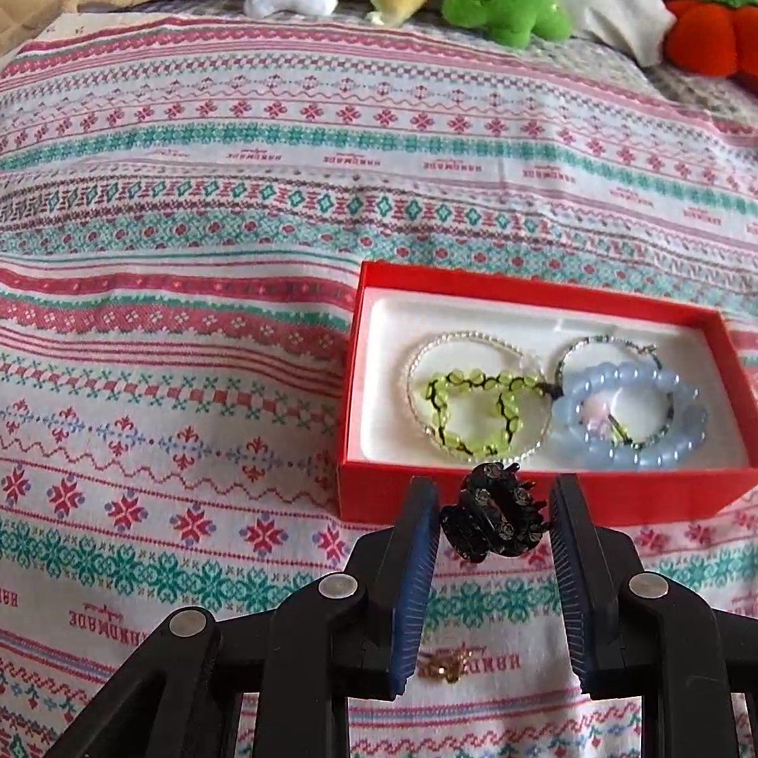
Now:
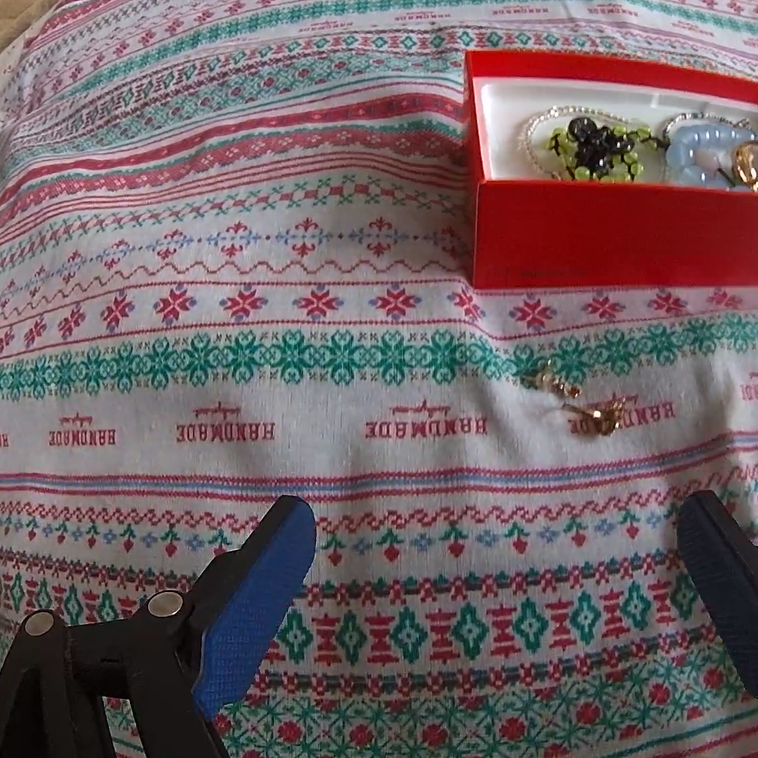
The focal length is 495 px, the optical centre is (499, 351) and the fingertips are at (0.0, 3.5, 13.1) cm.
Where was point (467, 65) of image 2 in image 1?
[363, 273]
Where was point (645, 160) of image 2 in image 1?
[528, 410]
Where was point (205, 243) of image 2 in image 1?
[95, 434]
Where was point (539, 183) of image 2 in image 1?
[399, 466]
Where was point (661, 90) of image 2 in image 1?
[567, 312]
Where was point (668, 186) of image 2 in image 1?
[541, 462]
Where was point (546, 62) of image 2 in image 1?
[447, 281]
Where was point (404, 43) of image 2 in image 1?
[320, 204]
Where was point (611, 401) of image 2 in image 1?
[459, 649]
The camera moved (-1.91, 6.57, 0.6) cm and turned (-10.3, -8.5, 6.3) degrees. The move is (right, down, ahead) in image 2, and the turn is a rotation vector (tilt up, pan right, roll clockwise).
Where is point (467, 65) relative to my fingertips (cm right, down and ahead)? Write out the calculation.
In image 1: (363, 273)
Lens distortion: too large to triangulate
Depth by eye ≈ 18.6 cm
Right of the camera ≈ -1.4 cm
Down from the camera ≈ -12.2 cm
From the fingertips = (right, down, depth) − fingertips = (-1.4, -12.2, 18.6) − (0.0, 3.5, 13.1) = (-1.4, -15.7, 5.5) cm
If I closed now, would that point be between the fingertips? no
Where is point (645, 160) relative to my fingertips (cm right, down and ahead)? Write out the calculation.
In image 1: (528, 410)
Lens distortion: too large to triangulate
Depth by eye ≈ 18.5 cm
Right of the camera ≈ 6.0 cm
Down from the camera ≈ -7.8 cm
From the fingertips = (right, down, depth) − fingertips = (6.0, -7.8, 18.5) − (0.0, 3.5, 13.1) = (6.0, -11.3, 5.4) cm
If I closed now, would that point be between the fingertips? no
